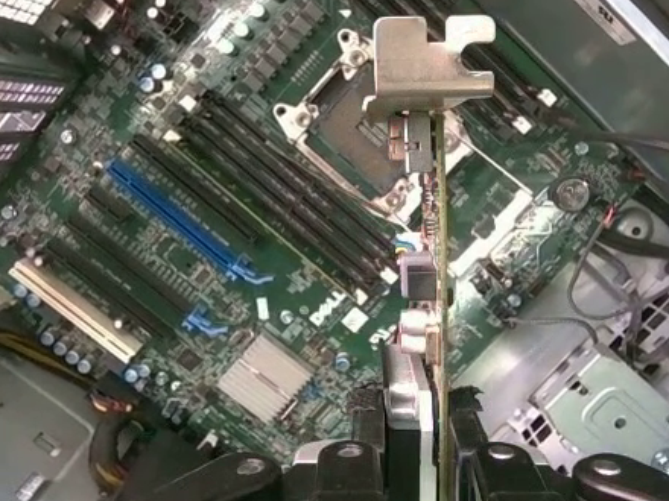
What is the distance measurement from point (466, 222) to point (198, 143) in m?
0.163

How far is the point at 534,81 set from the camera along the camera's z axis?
33.3 centimetres

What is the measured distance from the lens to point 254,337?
374 mm

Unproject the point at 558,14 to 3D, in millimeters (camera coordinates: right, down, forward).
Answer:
(102, -107, 260)

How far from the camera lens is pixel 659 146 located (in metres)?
0.262

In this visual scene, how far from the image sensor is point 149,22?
1.098 feet

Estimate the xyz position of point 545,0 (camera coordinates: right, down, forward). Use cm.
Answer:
(9.5, -11.3, 25.9)

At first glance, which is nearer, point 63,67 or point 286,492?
point 286,492

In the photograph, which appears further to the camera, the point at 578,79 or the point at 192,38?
the point at 192,38

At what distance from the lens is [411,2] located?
32.9 cm

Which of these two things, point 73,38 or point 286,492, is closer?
point 286,492

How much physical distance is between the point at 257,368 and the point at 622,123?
25.3 cm

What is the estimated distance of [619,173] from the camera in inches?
13.63

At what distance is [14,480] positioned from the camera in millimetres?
300

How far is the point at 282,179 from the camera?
351 millimetres

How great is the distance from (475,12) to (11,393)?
0.334 meters

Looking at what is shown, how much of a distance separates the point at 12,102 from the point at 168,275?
0.125 metres

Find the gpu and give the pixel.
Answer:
[434,267]

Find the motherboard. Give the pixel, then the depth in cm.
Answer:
[171, 88], 34.4 cm
